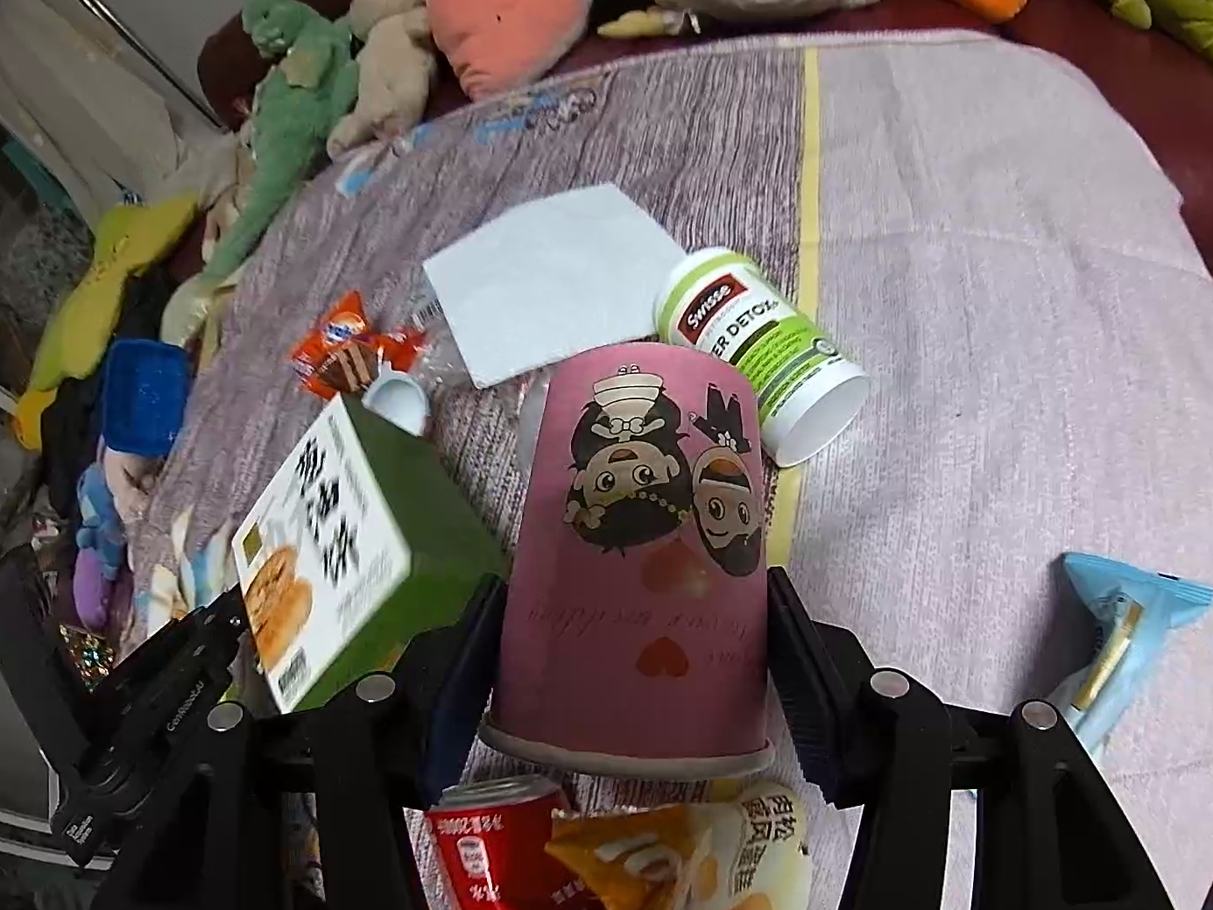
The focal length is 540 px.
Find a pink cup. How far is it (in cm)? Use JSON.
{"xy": [633, 643], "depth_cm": 8.7}
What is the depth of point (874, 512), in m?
0.20
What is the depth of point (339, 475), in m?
0.17
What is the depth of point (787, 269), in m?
0.26
